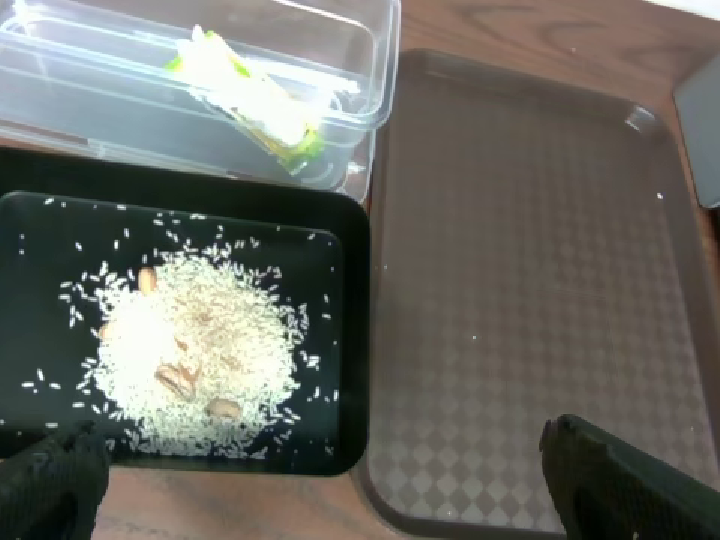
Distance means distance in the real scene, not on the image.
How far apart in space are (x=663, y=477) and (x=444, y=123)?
1.353ft

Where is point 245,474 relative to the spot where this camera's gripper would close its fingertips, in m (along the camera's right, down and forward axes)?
(-0.063, 0.093, 0.201)

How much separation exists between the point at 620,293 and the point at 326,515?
0.300 meters

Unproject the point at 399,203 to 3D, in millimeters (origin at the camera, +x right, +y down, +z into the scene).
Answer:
(31, -54, 403)

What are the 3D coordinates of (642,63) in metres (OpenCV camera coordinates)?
(0.310, -0.228, 0.559)

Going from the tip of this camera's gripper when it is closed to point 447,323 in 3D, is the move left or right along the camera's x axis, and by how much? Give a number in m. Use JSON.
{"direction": "right", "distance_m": 0.073}

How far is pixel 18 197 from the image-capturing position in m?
0.322

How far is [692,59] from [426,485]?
1.884ft

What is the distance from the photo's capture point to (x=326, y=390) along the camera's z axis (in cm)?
32.8

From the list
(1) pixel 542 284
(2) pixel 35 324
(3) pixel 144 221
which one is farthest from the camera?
(1) pixel 542 284

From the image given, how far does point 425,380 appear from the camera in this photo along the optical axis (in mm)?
349

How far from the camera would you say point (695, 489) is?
0.222 ft

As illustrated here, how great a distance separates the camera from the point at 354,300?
34.2cm

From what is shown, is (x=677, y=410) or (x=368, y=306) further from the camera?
(x=677, y=410)

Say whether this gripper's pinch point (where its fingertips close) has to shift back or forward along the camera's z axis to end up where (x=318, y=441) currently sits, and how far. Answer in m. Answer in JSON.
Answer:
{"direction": "forward", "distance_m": 0.219}

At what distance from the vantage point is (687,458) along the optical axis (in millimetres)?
379

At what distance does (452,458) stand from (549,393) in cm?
9.4

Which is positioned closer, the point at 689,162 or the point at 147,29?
the point at 147,29

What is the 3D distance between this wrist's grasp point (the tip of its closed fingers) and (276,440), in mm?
229

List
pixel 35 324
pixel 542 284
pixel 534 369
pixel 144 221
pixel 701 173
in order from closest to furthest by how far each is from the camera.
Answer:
pixel 35 324 → pixel 144 221 → pixel 534 369 → pixel 542 284 → pixel 701 173

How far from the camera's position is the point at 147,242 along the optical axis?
33.4 cm

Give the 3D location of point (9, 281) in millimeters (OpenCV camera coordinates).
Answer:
(-229, 7, 299)

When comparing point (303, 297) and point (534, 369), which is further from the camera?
point (534, 369)

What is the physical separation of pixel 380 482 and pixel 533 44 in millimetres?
462

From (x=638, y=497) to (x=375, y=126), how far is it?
0.853 ft

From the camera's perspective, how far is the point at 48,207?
32.5cm

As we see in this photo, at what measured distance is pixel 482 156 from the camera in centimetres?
44.5
